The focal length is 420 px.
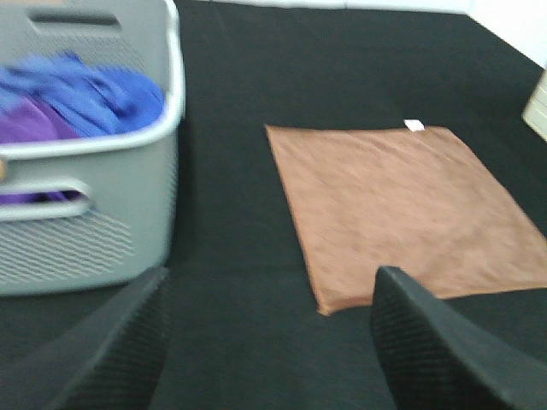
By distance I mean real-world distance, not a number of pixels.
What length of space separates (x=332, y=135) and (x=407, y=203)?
0.132 m

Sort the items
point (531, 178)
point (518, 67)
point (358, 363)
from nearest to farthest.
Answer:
point (358, 363)
point (531, 178)
point (518, 67)

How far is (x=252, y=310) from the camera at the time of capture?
347 millimetres

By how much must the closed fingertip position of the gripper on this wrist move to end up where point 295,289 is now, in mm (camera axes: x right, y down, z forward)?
(20, 58, 248)

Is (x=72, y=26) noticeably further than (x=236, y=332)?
Yes

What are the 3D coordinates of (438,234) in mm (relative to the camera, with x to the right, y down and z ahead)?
(171, 50, 438)

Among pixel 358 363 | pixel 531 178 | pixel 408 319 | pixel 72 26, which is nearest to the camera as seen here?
pixel 408 319

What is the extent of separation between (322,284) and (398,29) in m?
0.634

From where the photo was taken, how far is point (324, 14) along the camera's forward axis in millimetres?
825

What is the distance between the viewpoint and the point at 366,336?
34.6 cm

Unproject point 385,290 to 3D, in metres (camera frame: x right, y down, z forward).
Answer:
(0.029, 0.027, 0.110)

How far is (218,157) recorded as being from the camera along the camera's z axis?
47.9cm

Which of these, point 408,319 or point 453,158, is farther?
point 453,158

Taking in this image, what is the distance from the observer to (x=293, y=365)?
0.319 meters

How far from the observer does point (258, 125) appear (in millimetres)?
537

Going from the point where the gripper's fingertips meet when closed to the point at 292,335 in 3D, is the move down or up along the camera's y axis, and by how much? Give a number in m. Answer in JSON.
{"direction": "down", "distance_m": 0.087}

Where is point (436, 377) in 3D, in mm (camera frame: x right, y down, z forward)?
(32, 37, 82)

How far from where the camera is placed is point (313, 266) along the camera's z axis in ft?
1.270

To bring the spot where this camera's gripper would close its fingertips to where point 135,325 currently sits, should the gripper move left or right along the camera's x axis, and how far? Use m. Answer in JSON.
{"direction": "left", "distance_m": 0.029}

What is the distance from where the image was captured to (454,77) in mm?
716

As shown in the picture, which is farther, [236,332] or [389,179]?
[389,179]

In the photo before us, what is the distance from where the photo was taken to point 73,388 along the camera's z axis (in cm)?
6.4

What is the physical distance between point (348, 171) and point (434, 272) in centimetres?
14.8

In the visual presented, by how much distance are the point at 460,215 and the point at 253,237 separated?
23.3 cm

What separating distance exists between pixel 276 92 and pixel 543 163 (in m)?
0.372

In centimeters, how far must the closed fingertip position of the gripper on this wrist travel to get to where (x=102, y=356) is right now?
5.5

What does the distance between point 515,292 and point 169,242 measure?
0.328 m
